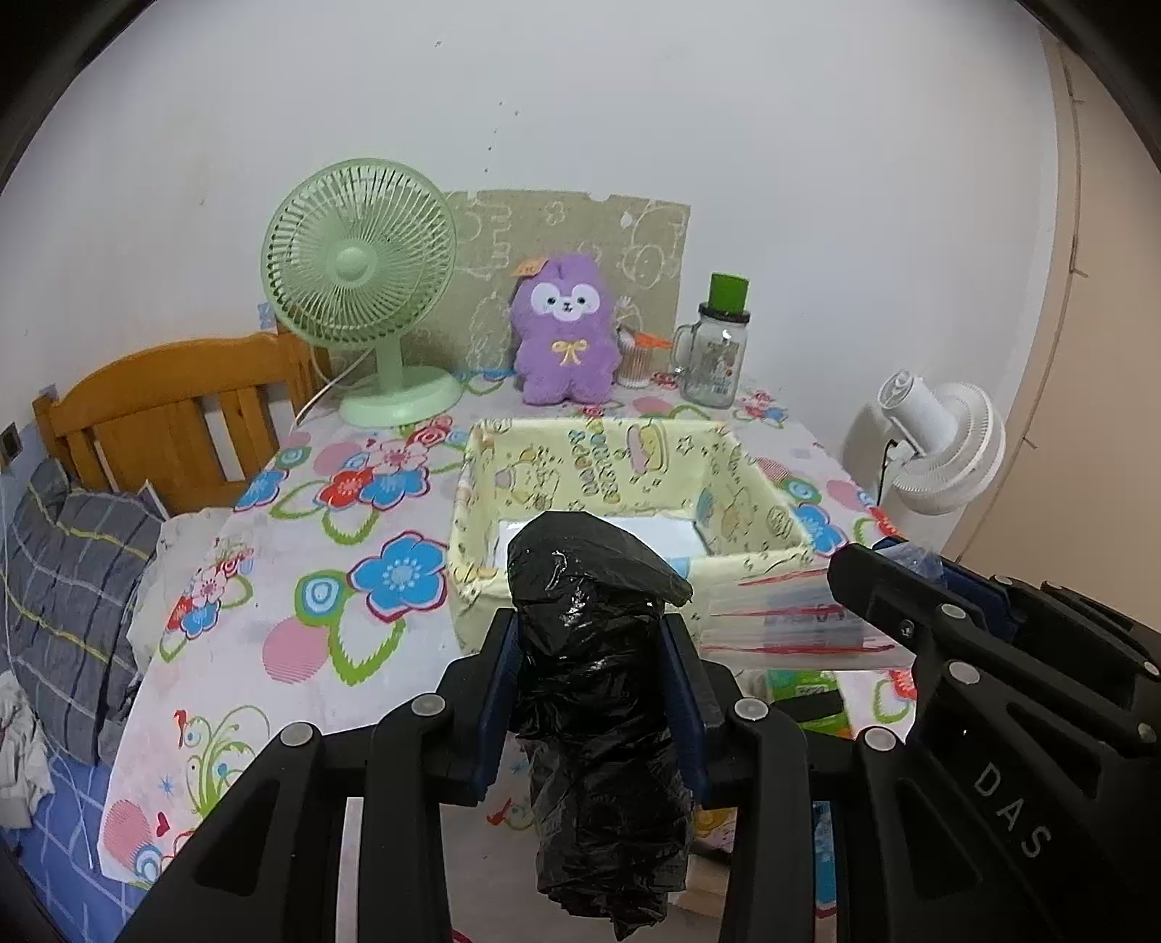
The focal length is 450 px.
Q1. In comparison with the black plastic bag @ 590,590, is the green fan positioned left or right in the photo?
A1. left

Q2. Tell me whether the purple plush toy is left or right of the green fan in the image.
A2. right

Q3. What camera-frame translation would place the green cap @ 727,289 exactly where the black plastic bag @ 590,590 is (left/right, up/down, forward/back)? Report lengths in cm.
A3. left 18.3 / down 30.3 / back 40.4

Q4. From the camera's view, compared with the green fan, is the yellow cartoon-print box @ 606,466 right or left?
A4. right

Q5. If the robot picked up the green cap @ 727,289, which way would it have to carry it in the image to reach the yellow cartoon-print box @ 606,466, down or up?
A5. down

